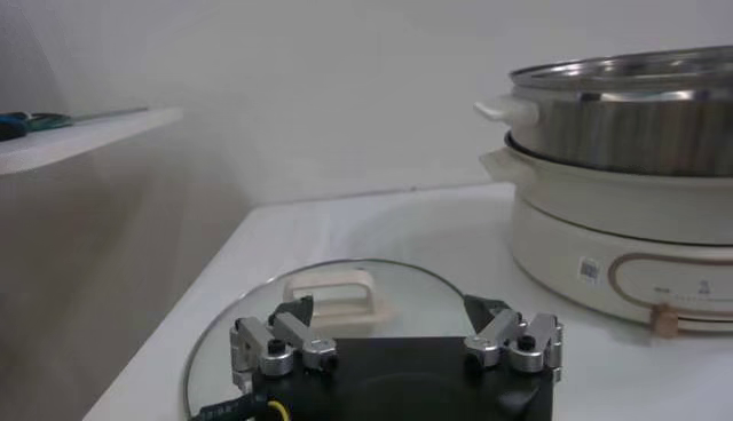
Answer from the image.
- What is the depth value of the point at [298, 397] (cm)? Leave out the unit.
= 13.6
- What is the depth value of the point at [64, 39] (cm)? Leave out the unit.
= 63.6
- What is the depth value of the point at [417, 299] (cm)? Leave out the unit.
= 41.7
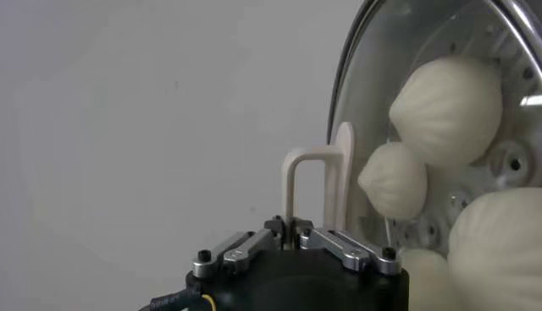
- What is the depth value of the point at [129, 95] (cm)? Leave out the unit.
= 50.4
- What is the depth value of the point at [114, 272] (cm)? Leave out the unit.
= 54.1
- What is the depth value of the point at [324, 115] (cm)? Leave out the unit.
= 50.9
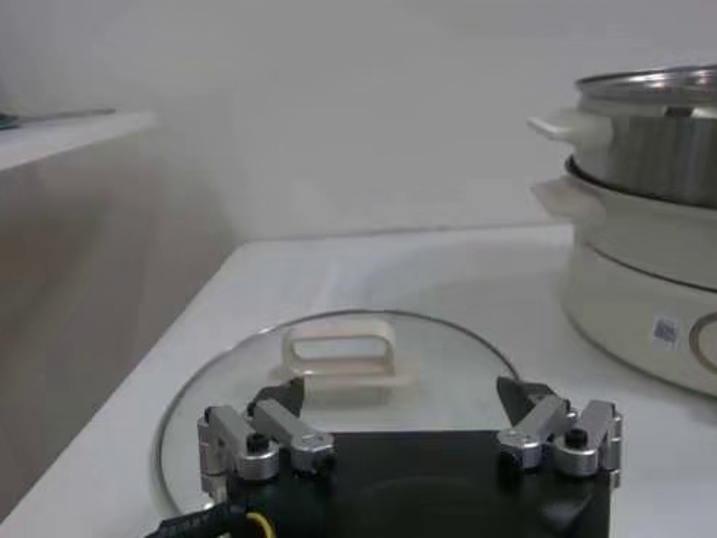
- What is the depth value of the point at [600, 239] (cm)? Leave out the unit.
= 37.5
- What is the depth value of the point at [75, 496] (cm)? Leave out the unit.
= 32.7
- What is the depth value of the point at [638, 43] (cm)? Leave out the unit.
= 62.3
